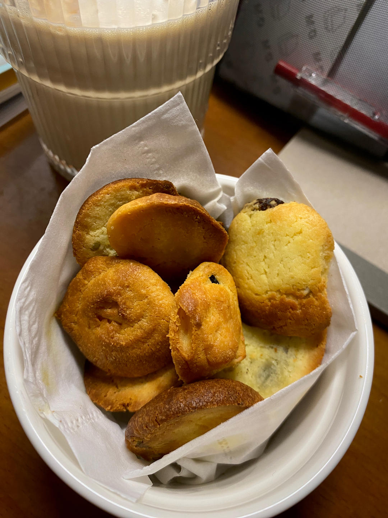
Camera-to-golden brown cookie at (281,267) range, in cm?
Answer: about 19.3 cm
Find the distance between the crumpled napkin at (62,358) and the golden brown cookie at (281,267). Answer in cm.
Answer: about 8.7 cm
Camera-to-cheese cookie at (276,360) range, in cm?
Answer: about 19.7 cm
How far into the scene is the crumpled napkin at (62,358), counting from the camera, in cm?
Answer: about 18.9 cm
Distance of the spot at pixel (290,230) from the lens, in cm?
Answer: about 19.4 cm
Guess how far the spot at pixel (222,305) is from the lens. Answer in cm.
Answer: about 17.8 cm
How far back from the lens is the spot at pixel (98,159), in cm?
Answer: about 19.3 cm
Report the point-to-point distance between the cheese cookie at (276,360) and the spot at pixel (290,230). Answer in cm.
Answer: about 5.0 cm
